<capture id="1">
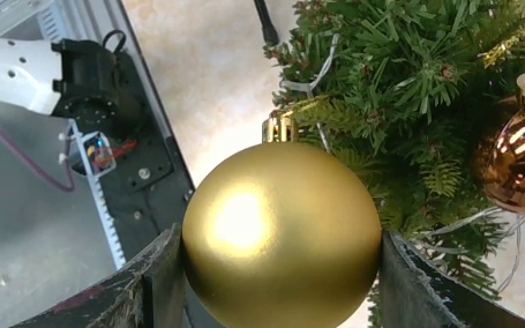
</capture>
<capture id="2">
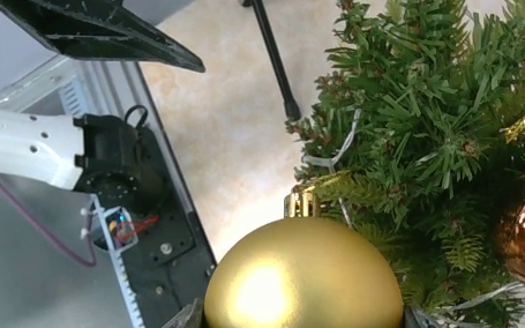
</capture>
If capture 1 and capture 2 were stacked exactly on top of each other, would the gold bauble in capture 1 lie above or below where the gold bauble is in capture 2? above
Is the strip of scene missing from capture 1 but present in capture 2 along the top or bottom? top
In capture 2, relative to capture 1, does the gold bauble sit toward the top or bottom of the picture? bottom
